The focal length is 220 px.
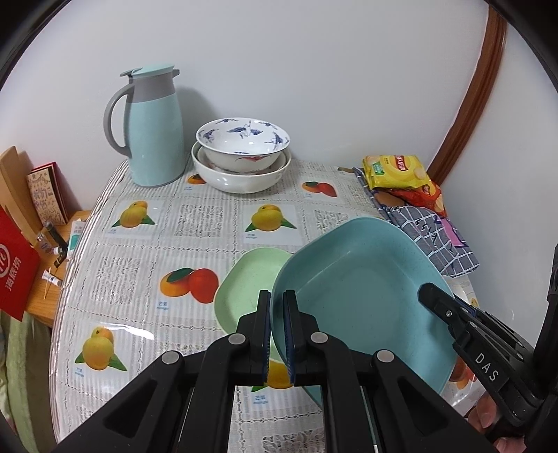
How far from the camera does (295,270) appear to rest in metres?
0.132

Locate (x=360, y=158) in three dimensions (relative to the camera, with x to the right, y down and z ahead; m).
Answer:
(0.249, -0.247, 0.563)

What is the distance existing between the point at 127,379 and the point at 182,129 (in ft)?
1.431

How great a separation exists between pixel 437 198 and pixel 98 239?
0.795 metres

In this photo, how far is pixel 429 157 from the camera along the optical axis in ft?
1.884

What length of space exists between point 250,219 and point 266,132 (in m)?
0.212

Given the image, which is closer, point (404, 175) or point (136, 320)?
point (136, 320)

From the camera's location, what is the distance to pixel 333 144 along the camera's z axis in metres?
0.524

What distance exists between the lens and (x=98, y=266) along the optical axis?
25.2cm

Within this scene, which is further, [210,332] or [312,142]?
[312,142]

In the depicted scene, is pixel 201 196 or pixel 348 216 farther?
pixel 348 216

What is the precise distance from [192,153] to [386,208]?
17.25 inches

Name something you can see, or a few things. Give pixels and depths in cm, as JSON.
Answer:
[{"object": "green plate", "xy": [243, 289], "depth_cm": 28.0}, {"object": "blue plate", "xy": [362, 299], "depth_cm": 14.8}, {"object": "bench", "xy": [209, 223], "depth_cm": 34.9}]

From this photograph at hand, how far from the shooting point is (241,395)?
0.202 meters

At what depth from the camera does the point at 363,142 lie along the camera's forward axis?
525 mm

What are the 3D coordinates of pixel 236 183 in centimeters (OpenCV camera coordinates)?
(-6.5, -10.0, 34.6)

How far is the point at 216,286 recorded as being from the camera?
0.933 ft

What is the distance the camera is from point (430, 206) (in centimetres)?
47.5
